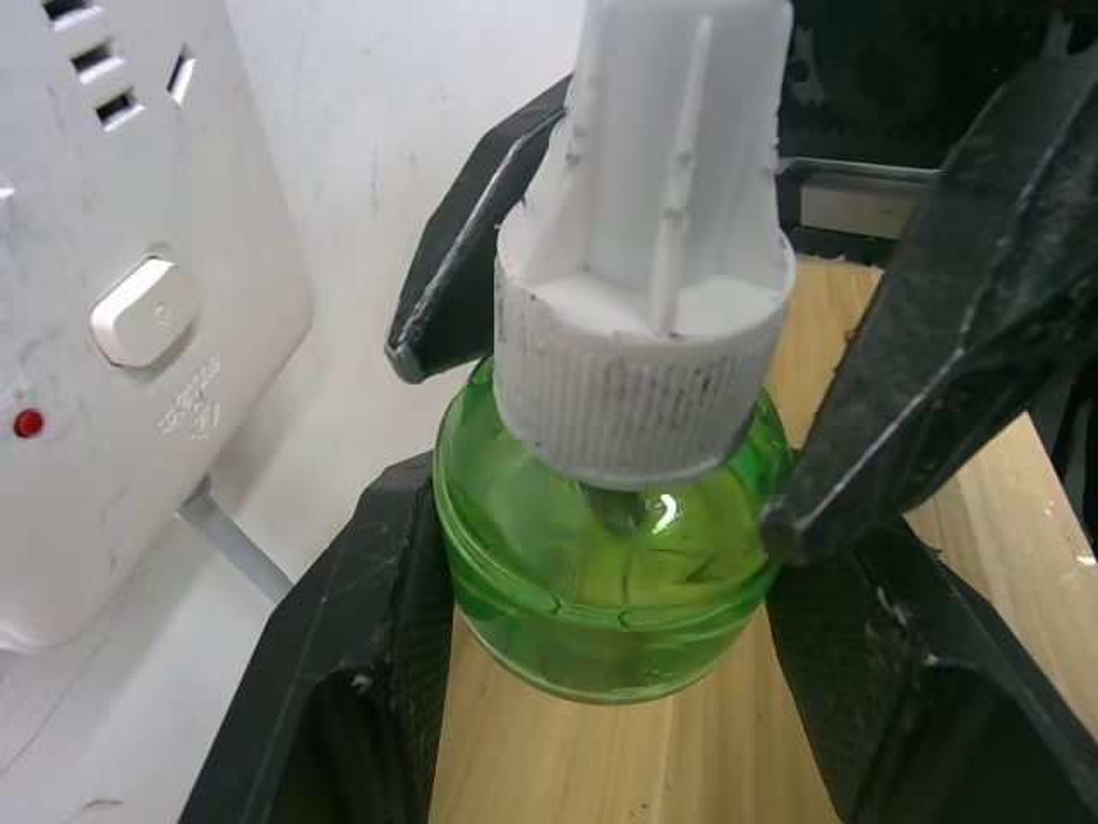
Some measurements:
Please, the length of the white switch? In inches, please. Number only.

0.7

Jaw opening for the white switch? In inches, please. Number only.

0.5

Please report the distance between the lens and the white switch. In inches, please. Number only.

4.2

